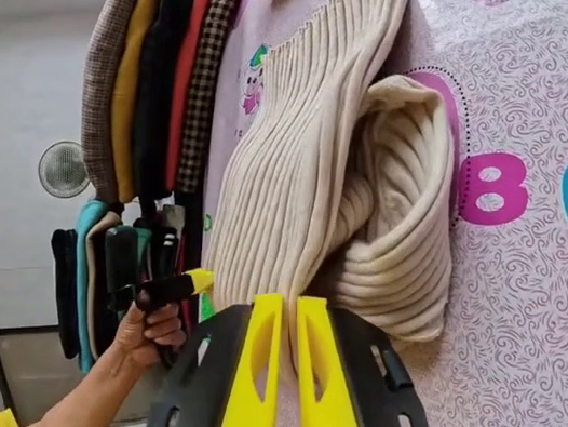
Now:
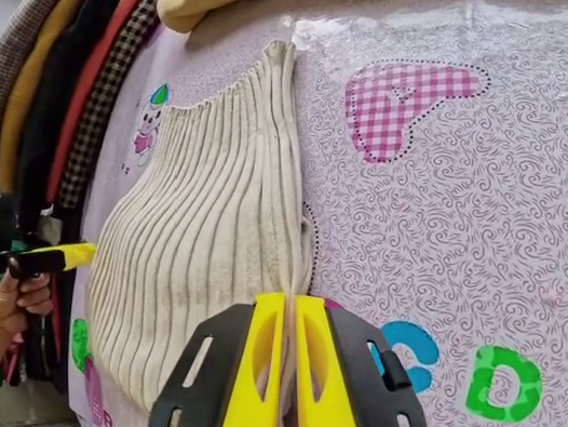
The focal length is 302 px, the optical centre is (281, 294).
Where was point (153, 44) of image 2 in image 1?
[240, 20]
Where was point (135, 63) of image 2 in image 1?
[227, 44]
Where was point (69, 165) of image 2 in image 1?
[184, 152]
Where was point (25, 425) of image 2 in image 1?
hidden
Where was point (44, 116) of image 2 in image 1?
[151, 107]
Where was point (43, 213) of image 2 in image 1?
[165, 203]
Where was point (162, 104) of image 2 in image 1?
[262, 60]
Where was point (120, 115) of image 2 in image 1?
[224, 91]
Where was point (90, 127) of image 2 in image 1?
[197, 111]
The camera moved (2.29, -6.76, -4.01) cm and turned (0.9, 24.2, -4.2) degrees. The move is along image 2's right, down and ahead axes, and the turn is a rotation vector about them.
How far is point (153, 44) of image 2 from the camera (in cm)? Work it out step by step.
Same point in image 1: (240, 20)
Lens distortion: too large to triangulate
Estimated depth ≈ 46.3 cm
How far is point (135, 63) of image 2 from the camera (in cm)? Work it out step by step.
Same point in image 1: (227, 44)
Lens distortion: too large to triangulate
Estimated depth ≈ 50.6 cm
